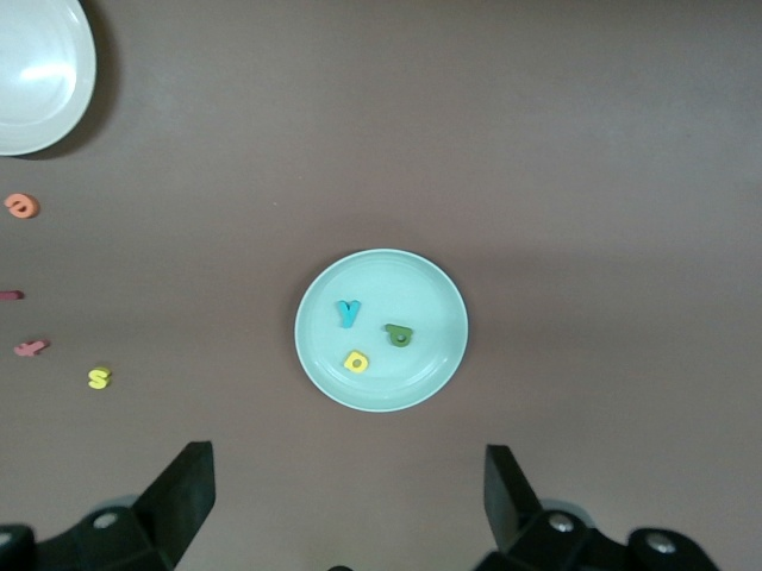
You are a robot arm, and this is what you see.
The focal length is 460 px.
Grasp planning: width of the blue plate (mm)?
197 mm
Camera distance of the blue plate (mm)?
561 mm
